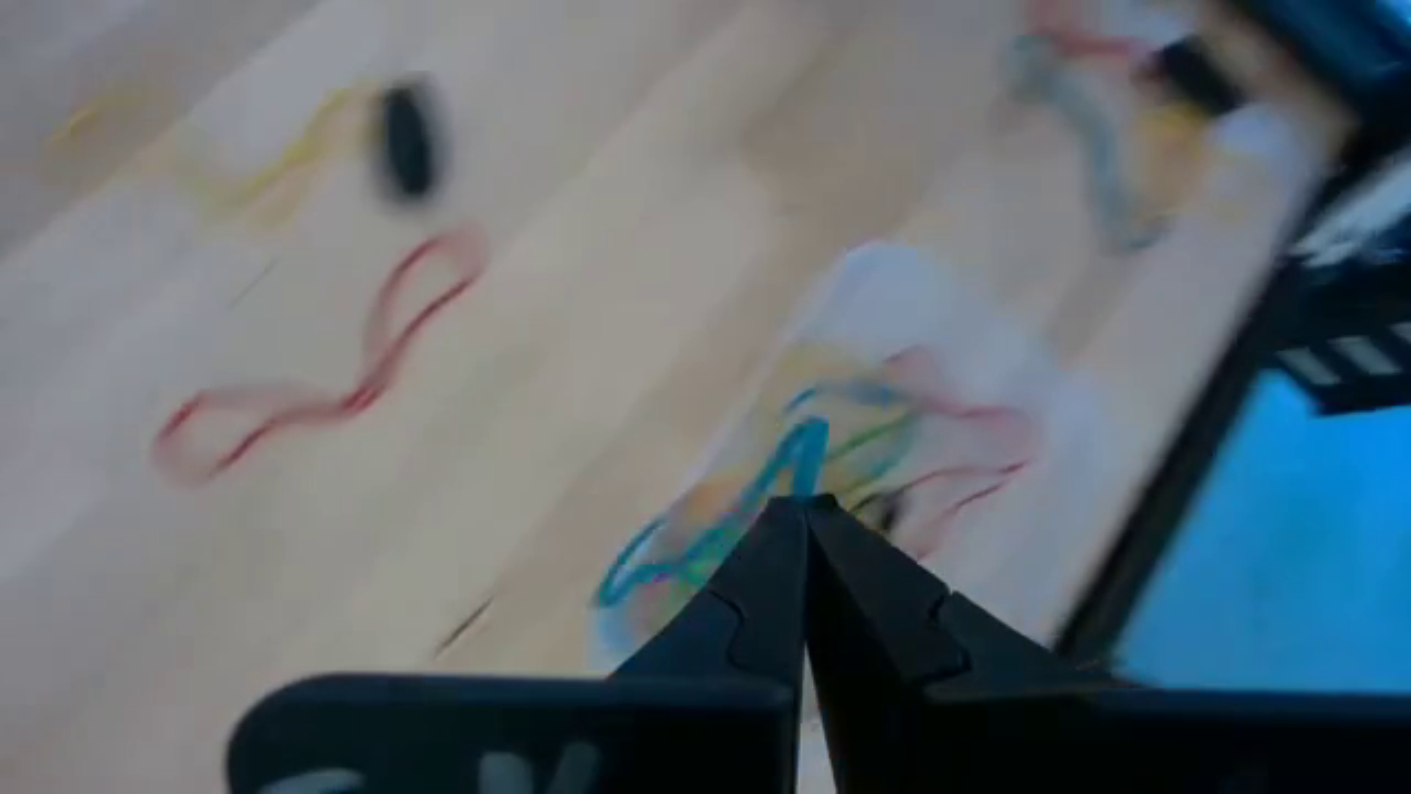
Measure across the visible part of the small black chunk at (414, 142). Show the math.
Physical size ≈ 2.3 cm
Edges: (383, 145), (436, 141)
Size in the image = √((436 - 383)² + (145 - 141)²) = 53 px
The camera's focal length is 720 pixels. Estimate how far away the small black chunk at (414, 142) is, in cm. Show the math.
Distance = focal length × physical size / size in the image = 720 × 2.3 / 53 = 31.2 cm
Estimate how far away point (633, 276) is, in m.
0.340
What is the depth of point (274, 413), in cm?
29.8
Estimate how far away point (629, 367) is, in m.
0.332
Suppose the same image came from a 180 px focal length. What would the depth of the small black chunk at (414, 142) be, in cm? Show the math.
Distance = focal length × physical size / size in the image = 180 × 2.3 / 53 = 7.8 cm
